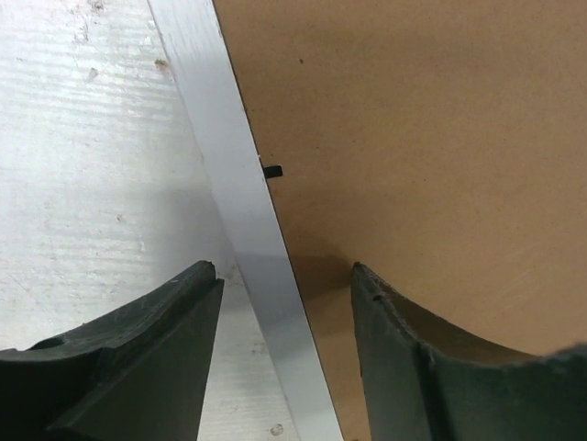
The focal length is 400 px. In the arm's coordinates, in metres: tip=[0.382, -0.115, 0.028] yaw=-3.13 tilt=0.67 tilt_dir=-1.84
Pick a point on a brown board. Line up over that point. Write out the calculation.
Brown board: pixel (469, 124)
Going straight down, the gripper lands at: (276, 257)
Gap right in the picture ≈ 0.074 m
Gap up in the picture ≈ 0.054 m
Picture right, in the arm's axes = (cos(yaw), sin(yaw)) = (cos(-3.13), sin(-3.13)) = (-1.000, -0.012)
Picture up, in the arm's axes = (-sin(yaw), cos(yaw)) = (0.012, -1.000)
Move = gap right × picture right + gap up × picture up = 0.074 × (-1.000, -0.012) + 0.054 × (0.012, -1.000) = (-0.073, -0.055) m
Target = tip + move = (0.382, -0.115) + (-0.073, -0.055) = (0.309, -0.170) m
Length of the move = √((-0.073)² + (-0.055)²) = 0.091 m
Already lined up (within 0.02 m)? 0.091 ≥ 0.02, so no
